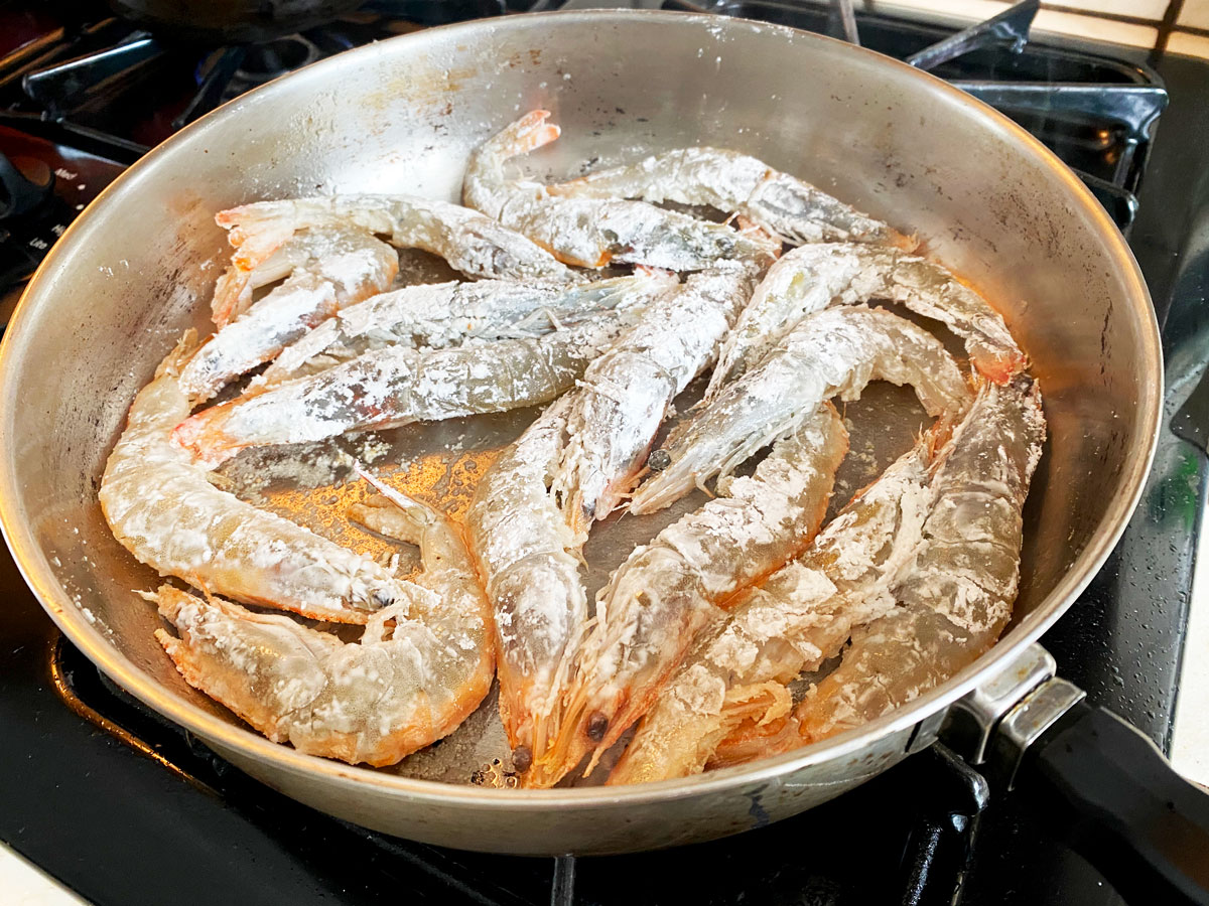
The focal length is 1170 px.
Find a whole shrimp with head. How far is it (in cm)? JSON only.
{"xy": [405, 389], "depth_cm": 28.5}
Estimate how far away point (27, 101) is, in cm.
33.9
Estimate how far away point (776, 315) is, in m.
0.296
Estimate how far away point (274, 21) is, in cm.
32.1
